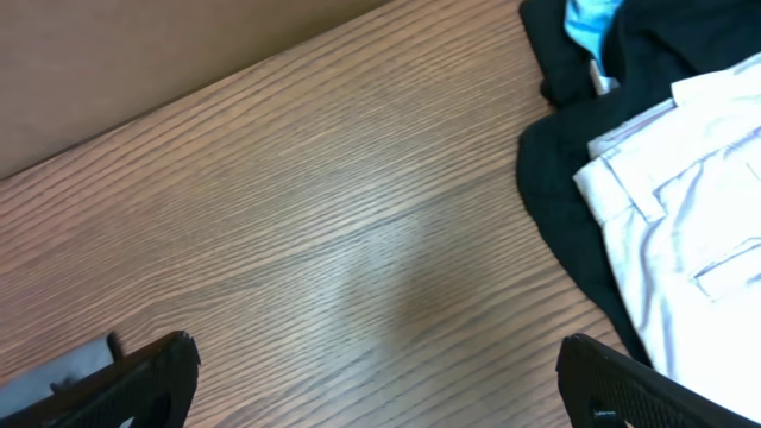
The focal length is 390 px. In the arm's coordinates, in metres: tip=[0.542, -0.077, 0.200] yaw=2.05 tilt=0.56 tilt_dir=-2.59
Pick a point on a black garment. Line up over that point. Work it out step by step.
Black garment: at (678, 39)
Where the gripper would land: (389, 292)
Error right in the image: about 0.201 m
Error up in the image: about 0.179 m
Image right, in the arm's axes = (cos(yaw), sin(yaw)) = (cos(2.05), sin(2.05)) = (-0.461, 0.887)
Image up, in the arm's axes = (-sin(yaw), cos(yaw)) = (-0.887, -0.461)
Move = error right * image right + error up * image up = 0.201 * (-0.461, 0.887) + 0.179 * (-0.887, -0.461) = (-0.251, 0.096) m
New position = tip + move = (0.542, -0.077) + (-0.251, 0.096) = (0.291, 0.019) m
Length of the move = sqrt((-0.251)^2 + 0.096^2) = 0.269 m
Lined up before the move (within 0.02 m)? 0.269 >= 0.02, so no
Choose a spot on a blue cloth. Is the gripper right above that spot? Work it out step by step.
Blue cloth: at (583, 23)
Where the gripper would land: (389, 292)
Error right in the image: about 0.143 m
Error up in the image: about 0.201 m
Image right, in the arm's axes = (cos(yaw), sin(yaw)) = (cos(2.05), sin(2.05)) = (-0.461, 0.887)
Image up, in the arm's axes = (-sin(yaw), cos(yaw)) = (-0.887, -0.461)
Move = error right * image right + error up * image up = 0.143 * (-0.461, 0.887) + 0.201 * (-0.887, -0.461) = (-0.244, 0.034) m
New position = tip + move = (0.542, -0.077) + (-0.244, 0.034) = (0.298, -0.043) m
Length of the move = sqrt((-0.244)^2 + 0.034^2) = 0.246 m
Lined up (within 0.02 m)? 0.246 >= 0.02, so no
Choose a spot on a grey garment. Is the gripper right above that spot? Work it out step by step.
Grey garment: at (64, 370)
Where the gripper would land: (389, 292)
Error right in the image: about -0.260 m
Error up in the image: about -0.067 m
Image right, in the arm's axes = (cos(yaw), sin(yaw)) = (cos(2.05), sin(2.05)) = (-0.461, 0.887)
Image up, in the arm's axes = (-sin(yaw), cos(yaw)) = (-0.887, -0.461)
Move = error right * image right + error up * image up = -0.260 * (-0.461, 0.887) + (-0.067) * (-0.887, -0.461) = (0.179, -0.200) m
New position = tip + move = (0.542, -0.077) + (0.179, -0.200) = (0.721, -0.277) m
Length of the move = sqrt(0.179^2 + (-0.200)^2) = 0.268 m
Lined up (within 0.02 m)? 0.268 >= 0.02, so no
